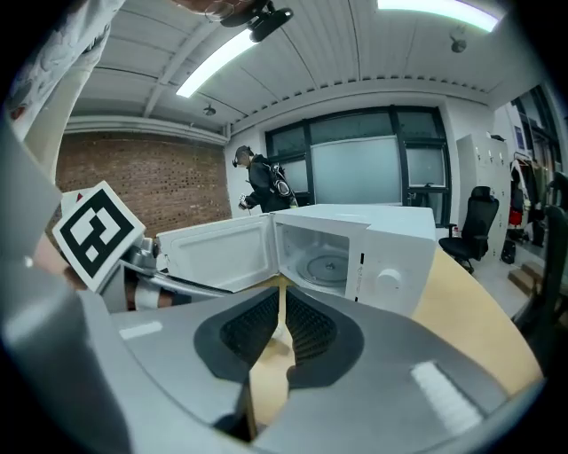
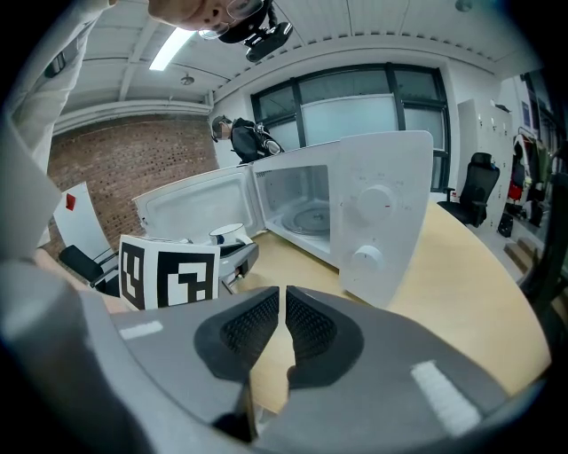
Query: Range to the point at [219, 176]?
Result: 0.35 m.
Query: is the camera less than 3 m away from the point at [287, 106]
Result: Yes.
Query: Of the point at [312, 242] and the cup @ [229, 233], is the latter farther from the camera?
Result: No.
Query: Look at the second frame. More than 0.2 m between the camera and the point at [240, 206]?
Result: Yes.
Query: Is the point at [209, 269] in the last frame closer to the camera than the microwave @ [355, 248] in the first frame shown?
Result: Yes.
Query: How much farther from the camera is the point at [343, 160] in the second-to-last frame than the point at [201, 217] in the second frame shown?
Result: 1.80 m.
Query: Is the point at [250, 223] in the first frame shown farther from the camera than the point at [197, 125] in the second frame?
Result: No.
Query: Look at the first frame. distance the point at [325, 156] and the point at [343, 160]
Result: 0.33 m.
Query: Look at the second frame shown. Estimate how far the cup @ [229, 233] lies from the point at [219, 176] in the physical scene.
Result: 0.20 m.
